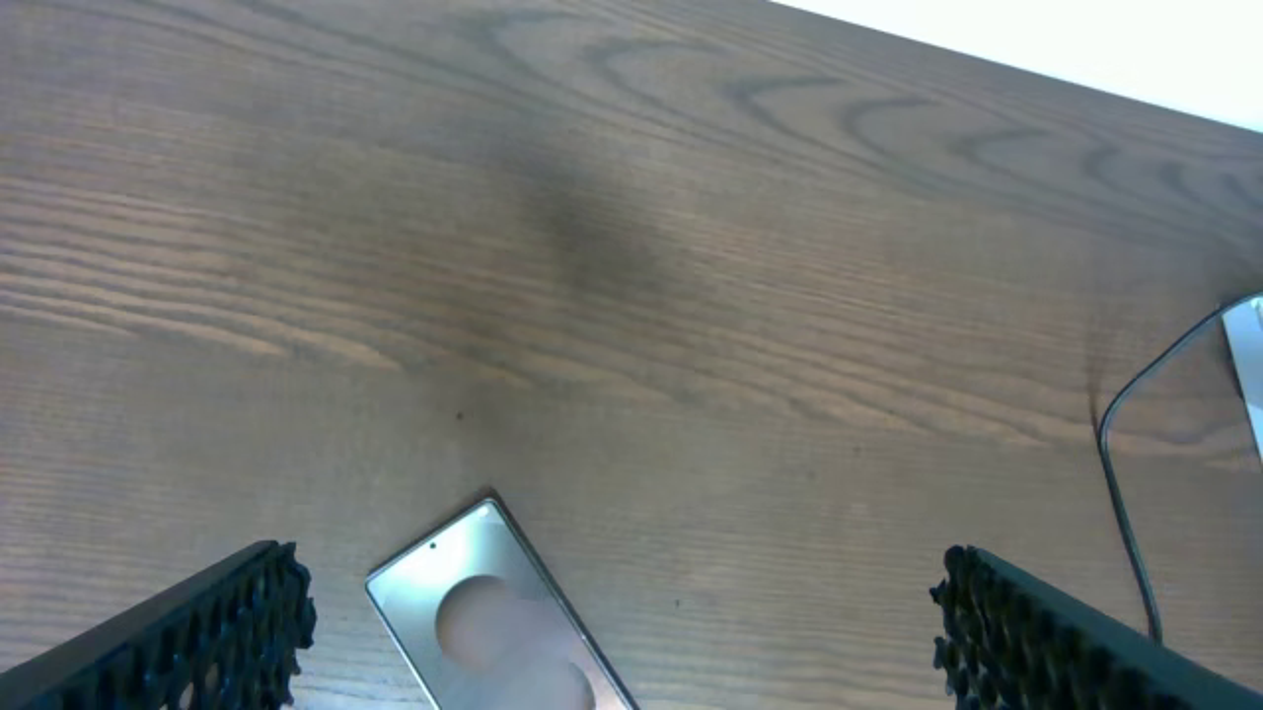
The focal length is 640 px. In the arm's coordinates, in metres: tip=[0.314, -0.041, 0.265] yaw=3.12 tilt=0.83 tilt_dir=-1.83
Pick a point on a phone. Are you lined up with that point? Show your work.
Phone: at (494, 639)
Spot straight below the gripper: (504, 582)
Error right in the image ≈ -0.003 m
Error up in the image ≈ -0.028 m
Image right, in the arm's axes = (cos(yaw), sin(yaw)) = (cos(3.12), sin(3.12)) = (-1.000, 0.022)
Image up, in the arm's axes = (-sin(yaw), cos(yaw)) = (-0.022, -1.000)
Move = error right × image right + error up × image up = -0.003 × (-1.000, 0.022) + (-0.028) × (-0.022, -1.000) = (0.004, 0.028) m
Target = tip + move = (0.314, -0.041) + (0.004, 0.028) = (0.318, -0.013) m
Length of the move = √(0.004² + 0.028²) = 0.028 m
Lined up (within 0.02 m)? 0.028 ≥ 0.02, so no
